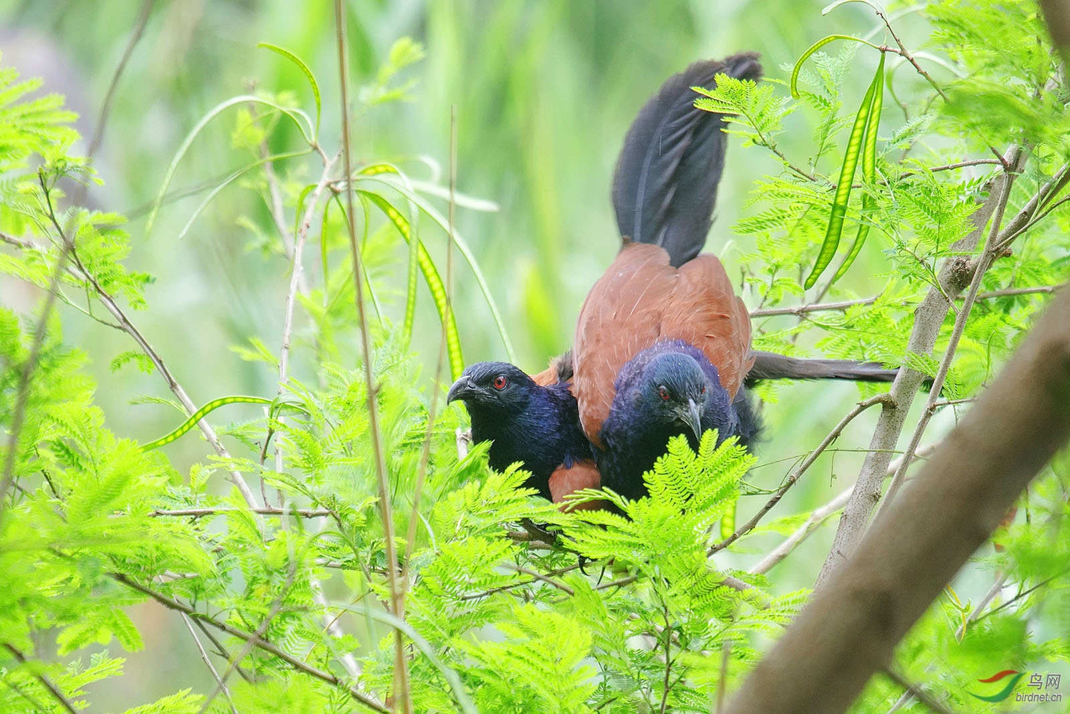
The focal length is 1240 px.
- What's the actual width across the tree branch located at 913,377?
- 17 mm
- In this picture, how far from the camera is the tree branch located at 913,377?
- 860 mm
